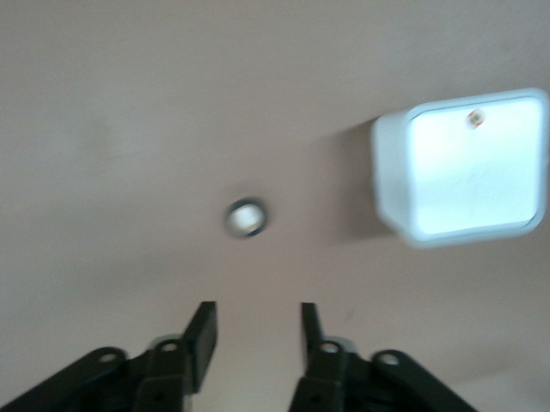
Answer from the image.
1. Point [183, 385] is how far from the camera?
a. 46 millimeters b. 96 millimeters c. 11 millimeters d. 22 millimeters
b
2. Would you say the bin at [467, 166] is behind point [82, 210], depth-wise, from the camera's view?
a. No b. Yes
a
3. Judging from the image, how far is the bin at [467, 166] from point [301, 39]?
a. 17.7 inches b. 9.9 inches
b
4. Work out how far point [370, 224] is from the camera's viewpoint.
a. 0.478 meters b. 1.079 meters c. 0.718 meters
a
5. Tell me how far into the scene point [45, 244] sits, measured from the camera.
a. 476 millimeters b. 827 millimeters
a
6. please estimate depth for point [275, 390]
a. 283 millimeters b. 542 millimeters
b
